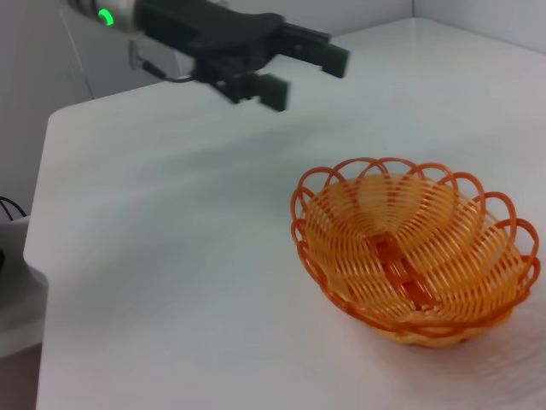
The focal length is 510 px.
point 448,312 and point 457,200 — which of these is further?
point 457,200

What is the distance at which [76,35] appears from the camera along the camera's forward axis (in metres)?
1.029

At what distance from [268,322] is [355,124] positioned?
289mm

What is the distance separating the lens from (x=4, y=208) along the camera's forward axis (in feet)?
3.872

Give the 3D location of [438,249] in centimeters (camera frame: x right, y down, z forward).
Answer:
(10.2, 2.8, 33.1)

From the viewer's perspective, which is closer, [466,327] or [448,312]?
[466,327]

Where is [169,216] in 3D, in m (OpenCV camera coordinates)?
(-0.094, 0.009, 0.442)

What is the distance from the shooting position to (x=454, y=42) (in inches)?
28.30

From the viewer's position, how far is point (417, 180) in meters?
0.365

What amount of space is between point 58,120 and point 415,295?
59.6cm

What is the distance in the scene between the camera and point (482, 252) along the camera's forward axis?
0.305m

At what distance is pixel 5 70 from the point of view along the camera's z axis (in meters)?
1.055

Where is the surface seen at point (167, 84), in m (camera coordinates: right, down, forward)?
(-0.167, -0.183, 0.783)

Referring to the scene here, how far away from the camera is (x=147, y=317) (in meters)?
0.336

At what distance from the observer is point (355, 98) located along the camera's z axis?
1.981 feet

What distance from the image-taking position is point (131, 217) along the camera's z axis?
0.452 metres

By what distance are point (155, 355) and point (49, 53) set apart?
93.9 centimetres

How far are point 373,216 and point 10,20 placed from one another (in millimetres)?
947

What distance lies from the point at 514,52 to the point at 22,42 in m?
0.902

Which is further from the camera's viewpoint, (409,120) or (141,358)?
(409,120)

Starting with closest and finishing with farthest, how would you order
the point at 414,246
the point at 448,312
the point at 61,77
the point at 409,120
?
the point at 448,312
the point at 414,246
the point at 409,120
the point at 61,77

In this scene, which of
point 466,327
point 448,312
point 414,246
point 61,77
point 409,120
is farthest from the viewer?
point 61,77

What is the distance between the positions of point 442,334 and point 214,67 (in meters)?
0.224
